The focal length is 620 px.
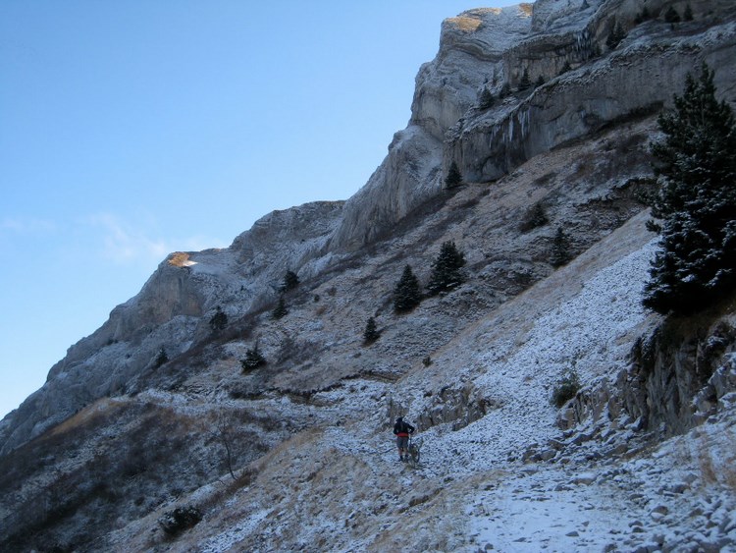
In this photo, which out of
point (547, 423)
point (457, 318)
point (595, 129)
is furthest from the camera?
point (595, 129)

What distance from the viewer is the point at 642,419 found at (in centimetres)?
1238

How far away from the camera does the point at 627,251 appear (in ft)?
82.8

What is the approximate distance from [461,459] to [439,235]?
1443 inches

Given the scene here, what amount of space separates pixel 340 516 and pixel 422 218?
44447mm

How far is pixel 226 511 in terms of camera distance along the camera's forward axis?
21094 mm

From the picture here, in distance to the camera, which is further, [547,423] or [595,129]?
[595,129]

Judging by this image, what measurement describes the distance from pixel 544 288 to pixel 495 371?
29.3ft

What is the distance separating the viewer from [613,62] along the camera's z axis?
51.7m

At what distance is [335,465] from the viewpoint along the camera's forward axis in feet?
64.4

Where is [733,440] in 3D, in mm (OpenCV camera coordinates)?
(5416, 2428, 9203)

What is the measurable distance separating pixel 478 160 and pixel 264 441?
39.5 metres

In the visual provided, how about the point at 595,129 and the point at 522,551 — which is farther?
the point at 595,129

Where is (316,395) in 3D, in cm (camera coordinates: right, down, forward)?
(-281, 647, 3384)

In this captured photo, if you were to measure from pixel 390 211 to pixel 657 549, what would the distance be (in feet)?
213

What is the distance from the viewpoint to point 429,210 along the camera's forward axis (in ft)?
193

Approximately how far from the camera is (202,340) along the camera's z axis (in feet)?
215

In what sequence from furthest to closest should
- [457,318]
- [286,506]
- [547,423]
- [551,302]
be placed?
[457,318]
[551,302]
[286,506]
[547,423]

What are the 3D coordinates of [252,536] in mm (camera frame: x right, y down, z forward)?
(-3237, 7300, 17438)

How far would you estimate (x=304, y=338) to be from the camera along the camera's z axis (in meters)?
43.7

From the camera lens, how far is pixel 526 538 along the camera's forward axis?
9352 mm

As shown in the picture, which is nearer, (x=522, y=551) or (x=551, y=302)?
(x=522, y=551)

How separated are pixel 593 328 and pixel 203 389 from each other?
2988cm
